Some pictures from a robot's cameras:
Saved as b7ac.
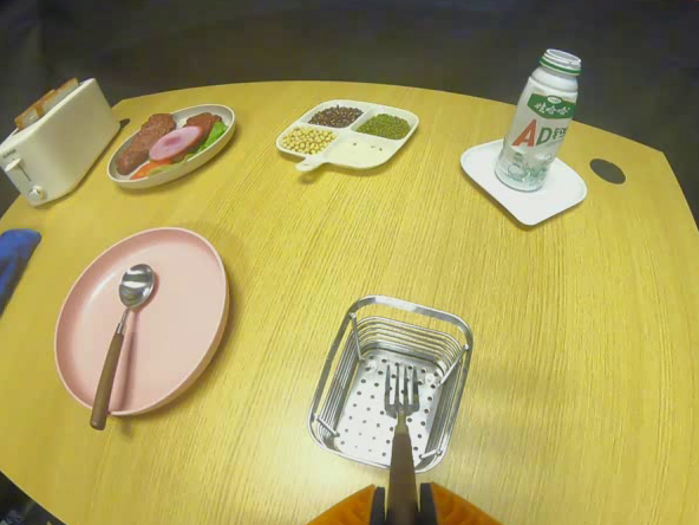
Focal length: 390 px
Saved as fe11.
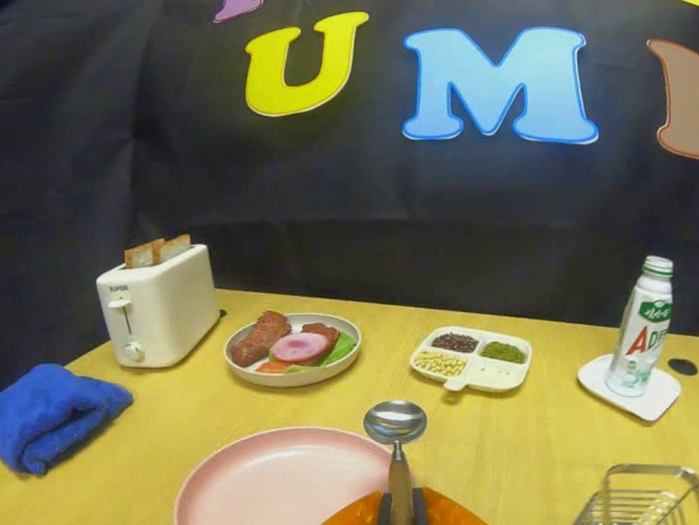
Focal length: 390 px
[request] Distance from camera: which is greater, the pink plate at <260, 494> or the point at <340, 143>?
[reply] The point at <340, 143>.
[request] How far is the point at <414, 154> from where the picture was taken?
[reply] 73.0 centimetres.
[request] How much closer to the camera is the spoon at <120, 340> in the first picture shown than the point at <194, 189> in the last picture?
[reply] 64.6 centimetres.
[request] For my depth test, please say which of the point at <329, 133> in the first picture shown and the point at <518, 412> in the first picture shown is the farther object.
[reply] The point at <329, 133> in the first picture shown.
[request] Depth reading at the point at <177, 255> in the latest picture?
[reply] 62.4 centimetres.
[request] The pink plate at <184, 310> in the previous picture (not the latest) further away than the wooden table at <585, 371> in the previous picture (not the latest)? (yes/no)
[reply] Yes.
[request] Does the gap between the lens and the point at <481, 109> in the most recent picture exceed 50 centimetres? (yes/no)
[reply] Yes.
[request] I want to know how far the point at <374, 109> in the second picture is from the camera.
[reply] 73.9 centimetres.
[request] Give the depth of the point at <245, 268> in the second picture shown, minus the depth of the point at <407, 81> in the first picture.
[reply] 31.7 centimetres.
